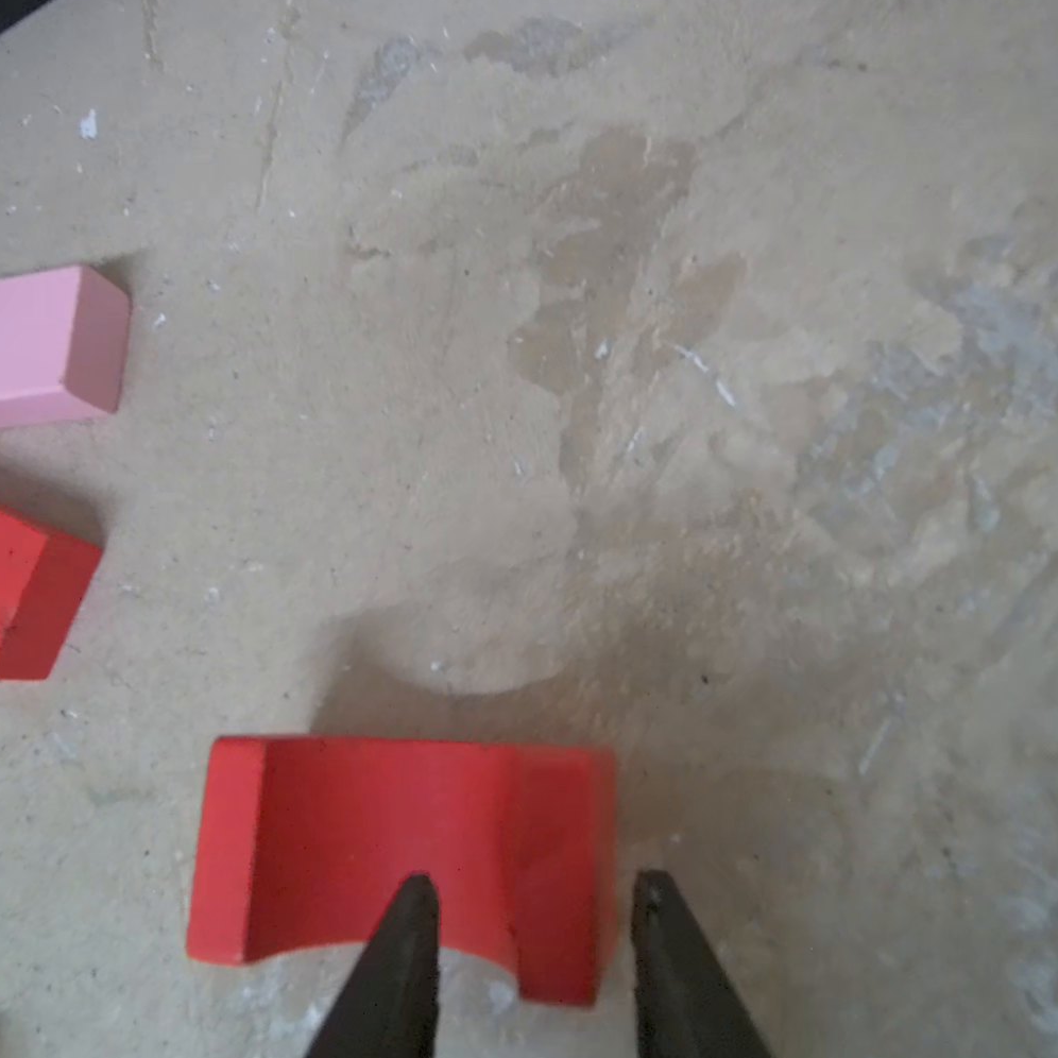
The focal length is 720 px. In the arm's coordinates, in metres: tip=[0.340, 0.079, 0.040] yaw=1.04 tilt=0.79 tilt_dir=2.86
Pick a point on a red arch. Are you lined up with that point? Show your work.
Red arch: pixel (384, 836)
Going straight down, the gripper lands at: (528, 913)
Gap right in the image ~ -0.025 m
Gap up in the image ~ 0.009 m
Image right, in the arm's axes = (cos(yaw), sin(yaw)) = (cos(1.04), sin(1.04)) = (0.506, 0.862)
Image up, in the arm's axes = (-sin(yaw), cos(yaw)) = (-0.862, 0.506)
Move = gap right * image right + gap up * image up = -0.025 * (0.506, 0.862) + 0.009 * (-0.862, 0.506) = (-0.020, -0.017) m
New position = tip + move = (0.340, 0.079) + (-0.020, -0.017) = (0.320, 0.062) m
Distance to move = sqrt((-0.020)**2 + (-0.017)**2) = 0.026 m
Lined up (within 0.02 m)? 0.026 >= 0.02, so no
